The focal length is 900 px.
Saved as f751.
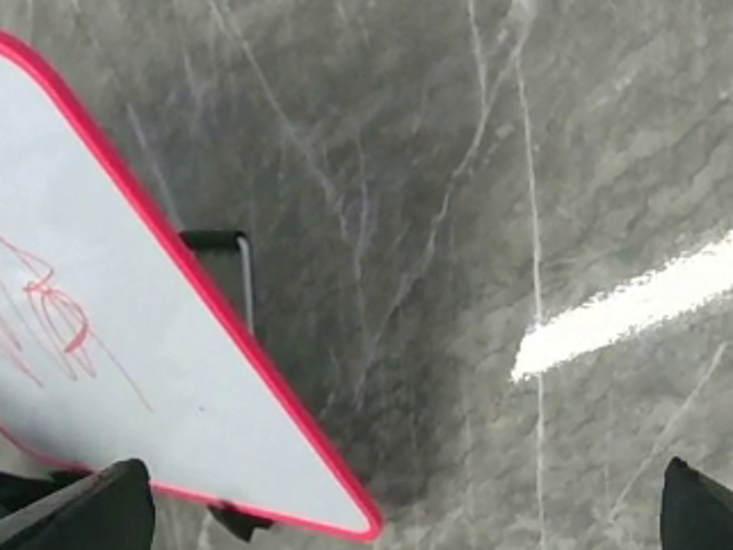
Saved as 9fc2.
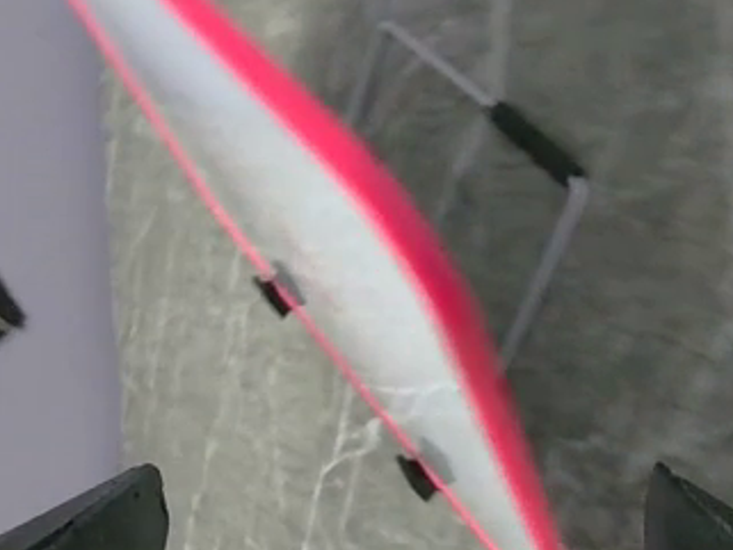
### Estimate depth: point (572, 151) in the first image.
38.1 cm

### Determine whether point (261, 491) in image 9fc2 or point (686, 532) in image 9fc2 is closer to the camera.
point (686, 532) in image 9fc2

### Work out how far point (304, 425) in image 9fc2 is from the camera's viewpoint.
55.3 cm

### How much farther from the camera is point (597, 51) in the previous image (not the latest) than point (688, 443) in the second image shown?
5.1 cm

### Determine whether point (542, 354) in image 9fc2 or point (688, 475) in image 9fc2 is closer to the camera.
point (688, 475) in image 9fc2

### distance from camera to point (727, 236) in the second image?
30.1 cm

